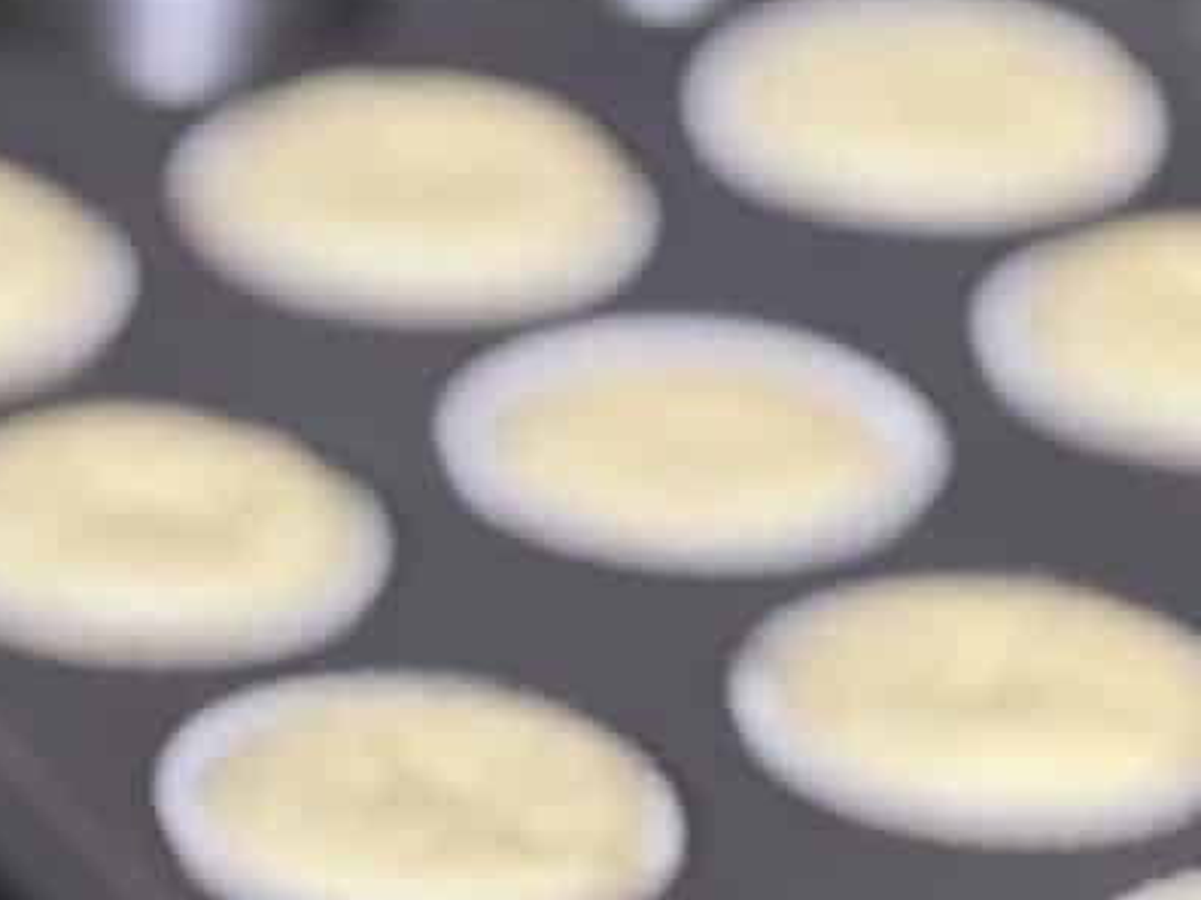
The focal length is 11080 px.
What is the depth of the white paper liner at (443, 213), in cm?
107.9
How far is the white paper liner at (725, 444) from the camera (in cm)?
105.1
